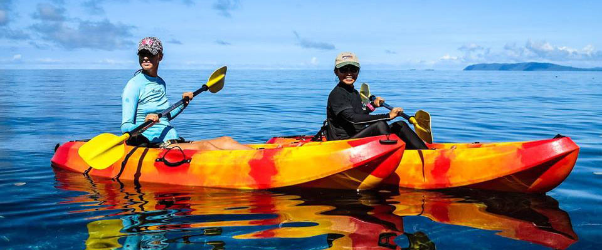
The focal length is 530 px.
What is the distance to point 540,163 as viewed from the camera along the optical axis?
565cm

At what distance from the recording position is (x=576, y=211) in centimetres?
541

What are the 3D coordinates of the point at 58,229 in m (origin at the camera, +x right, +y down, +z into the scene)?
(-2.15, 0.93, 4.68)

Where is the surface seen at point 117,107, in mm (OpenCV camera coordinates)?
(-6802, -651, 19562)

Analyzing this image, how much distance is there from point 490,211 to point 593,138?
6.80 metres

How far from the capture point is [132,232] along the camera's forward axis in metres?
4.52

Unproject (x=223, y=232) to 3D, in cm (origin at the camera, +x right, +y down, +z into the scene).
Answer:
(-66, 92, 453)

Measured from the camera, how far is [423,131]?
6.60 meters

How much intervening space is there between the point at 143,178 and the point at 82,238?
2.42 metres

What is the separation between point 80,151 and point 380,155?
3526 millimetres

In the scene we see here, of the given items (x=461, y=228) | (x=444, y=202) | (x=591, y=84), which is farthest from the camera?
(x=591, y=84)

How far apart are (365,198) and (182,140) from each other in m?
2.65

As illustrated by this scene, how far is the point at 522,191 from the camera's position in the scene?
606 centimetres

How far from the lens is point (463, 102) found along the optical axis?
22125 mm

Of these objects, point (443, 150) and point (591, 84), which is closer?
point (443, 150)

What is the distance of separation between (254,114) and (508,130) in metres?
7.82

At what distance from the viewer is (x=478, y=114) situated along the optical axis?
16.5 meters

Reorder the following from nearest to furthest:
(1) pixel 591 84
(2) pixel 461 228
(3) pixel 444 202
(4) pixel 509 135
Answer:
(2) pixel 461 228 < (3) pixel 444 202 < (4) pixel 509 135 < (1) pixel 591 84

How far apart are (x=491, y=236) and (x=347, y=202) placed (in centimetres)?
165

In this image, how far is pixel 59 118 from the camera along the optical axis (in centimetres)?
1535

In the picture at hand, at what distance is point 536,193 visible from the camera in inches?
240

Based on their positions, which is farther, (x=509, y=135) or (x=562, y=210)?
(x=509, y=135)

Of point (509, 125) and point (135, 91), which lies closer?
point (135, 91)
